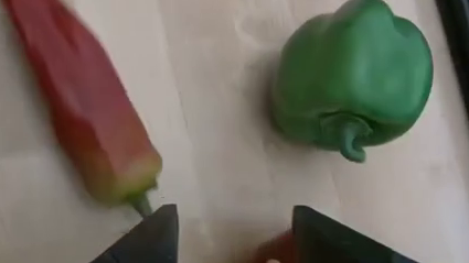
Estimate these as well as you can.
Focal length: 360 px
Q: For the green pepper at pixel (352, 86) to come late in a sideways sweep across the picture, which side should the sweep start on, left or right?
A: Left.
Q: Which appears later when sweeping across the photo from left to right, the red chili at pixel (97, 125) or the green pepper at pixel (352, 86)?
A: The green pepper.
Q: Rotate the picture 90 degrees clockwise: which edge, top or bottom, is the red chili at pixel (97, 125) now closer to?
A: Top.
